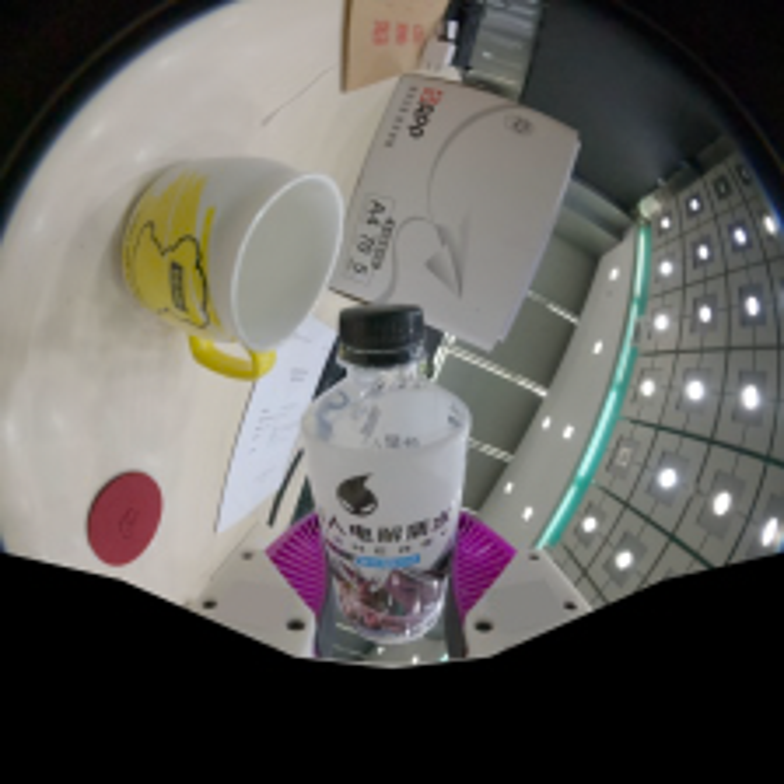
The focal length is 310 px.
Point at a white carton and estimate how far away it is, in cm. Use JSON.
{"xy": [453, 211], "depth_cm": 28.1}
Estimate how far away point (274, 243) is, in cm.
13.5
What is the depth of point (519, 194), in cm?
25.1
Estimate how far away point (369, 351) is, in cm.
9.0
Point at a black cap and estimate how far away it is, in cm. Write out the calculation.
Location: (372, 337)
Opposite edges: (381, 306), (381, 365)
Apparent span = 365 - 306 = 59 px
Physical span: about 1.8 cm
Distance from the camera = focal length * physical span / apparent span = 310 * 1.8 / 59 = 9.5 cm
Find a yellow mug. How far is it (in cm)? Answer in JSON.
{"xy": [239, 250], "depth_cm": 8.0}
